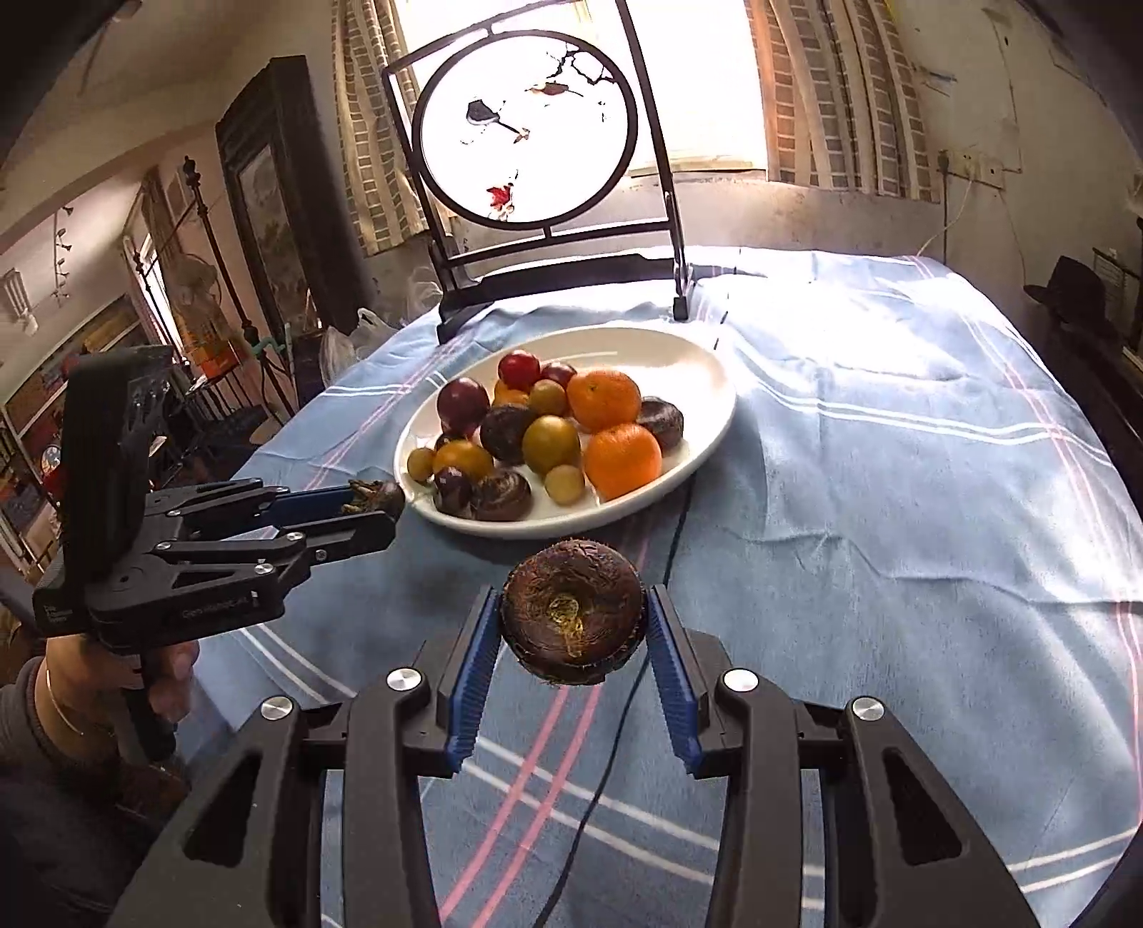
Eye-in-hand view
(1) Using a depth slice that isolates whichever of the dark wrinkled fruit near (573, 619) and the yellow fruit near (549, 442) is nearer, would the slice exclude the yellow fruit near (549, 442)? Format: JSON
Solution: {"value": "yes"}
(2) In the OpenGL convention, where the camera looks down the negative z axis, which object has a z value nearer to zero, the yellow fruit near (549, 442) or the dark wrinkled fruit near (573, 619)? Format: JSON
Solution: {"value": "the dark wrinkled fruit"}
